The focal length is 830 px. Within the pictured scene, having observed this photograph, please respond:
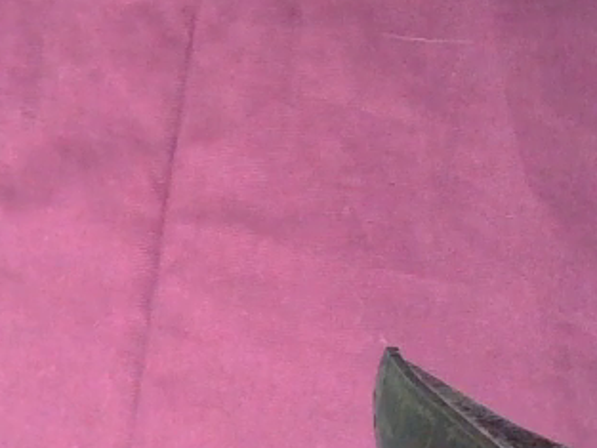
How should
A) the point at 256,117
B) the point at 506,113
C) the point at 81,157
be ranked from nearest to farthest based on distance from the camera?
the point at 506,113
the point at 256,117
the point at 81,157

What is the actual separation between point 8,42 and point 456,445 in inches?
9.49

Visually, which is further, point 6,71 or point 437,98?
point 6,71

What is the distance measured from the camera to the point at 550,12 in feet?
0.80

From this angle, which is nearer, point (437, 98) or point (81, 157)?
point (437, 98)

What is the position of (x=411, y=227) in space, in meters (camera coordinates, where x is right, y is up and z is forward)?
(0.034, -0.002, 0.264)

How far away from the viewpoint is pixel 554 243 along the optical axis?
25.3 centimetres

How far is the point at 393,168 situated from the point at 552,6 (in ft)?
0.20

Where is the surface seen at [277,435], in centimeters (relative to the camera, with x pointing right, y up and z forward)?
(-0.8, -7.5, 29.0)

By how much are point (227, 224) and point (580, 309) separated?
0.11m

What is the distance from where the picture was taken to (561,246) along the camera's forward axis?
0.25 metres

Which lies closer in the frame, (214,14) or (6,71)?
(214,14)

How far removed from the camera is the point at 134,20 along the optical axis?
0.28m

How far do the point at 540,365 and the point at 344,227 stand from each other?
7.2 centimetres

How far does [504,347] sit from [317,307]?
0.194 ft

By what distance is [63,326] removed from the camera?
307 millimetres

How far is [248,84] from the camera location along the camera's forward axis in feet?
0.89

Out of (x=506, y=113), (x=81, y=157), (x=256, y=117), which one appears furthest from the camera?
(x=81, y=157)

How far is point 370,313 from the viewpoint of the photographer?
0.894 ft

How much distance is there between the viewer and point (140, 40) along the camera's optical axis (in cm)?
27.8

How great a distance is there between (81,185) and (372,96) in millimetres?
109

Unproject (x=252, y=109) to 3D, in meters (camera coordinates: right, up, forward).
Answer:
(-0.016, 0.037, 0.271)

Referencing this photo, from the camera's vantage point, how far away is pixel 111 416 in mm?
308
